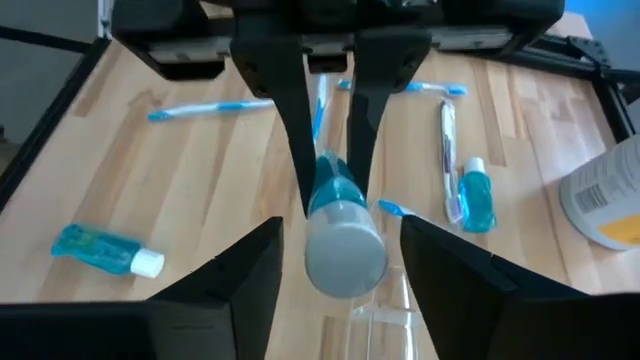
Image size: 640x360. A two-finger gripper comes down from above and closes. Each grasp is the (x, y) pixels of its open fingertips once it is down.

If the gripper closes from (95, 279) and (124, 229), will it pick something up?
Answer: Yes

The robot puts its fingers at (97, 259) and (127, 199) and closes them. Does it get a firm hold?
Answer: No

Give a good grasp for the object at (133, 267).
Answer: [[98, 284], [129, 228]]

